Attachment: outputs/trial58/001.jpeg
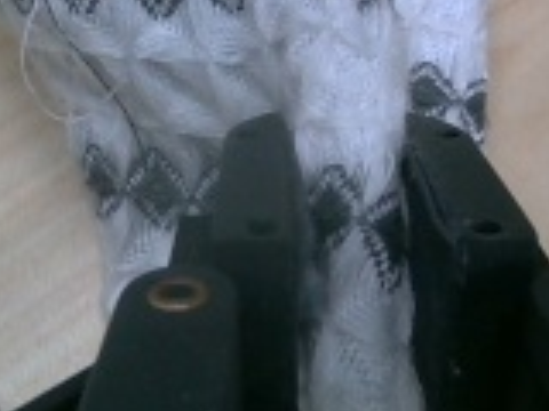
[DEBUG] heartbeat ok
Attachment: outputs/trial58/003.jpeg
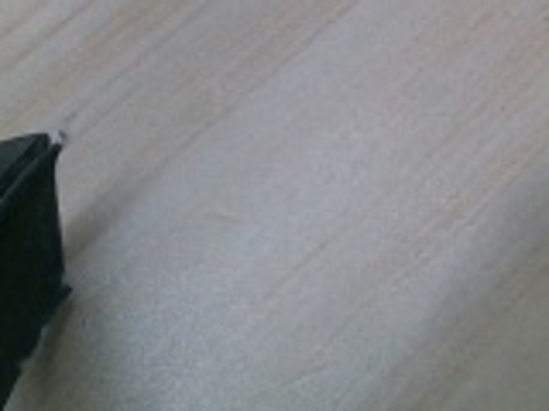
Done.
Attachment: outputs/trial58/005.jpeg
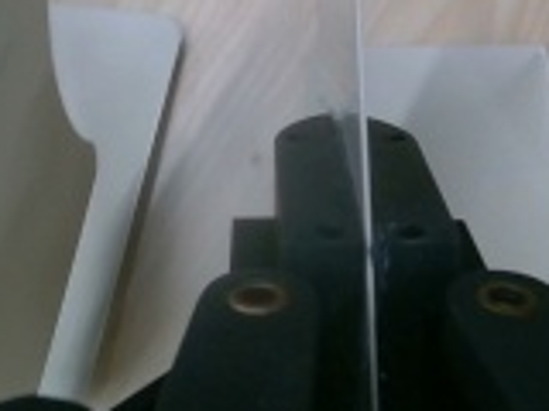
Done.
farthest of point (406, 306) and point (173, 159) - point (173, 159)
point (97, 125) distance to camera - 25.9 centimetres
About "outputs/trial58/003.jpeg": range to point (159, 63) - 12.0 centimetres
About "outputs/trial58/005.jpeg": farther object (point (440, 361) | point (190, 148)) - point (190, 148)
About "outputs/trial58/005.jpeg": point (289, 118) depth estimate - 26.1 centimetres
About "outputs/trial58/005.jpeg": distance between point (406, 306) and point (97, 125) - 19.9 centimetres
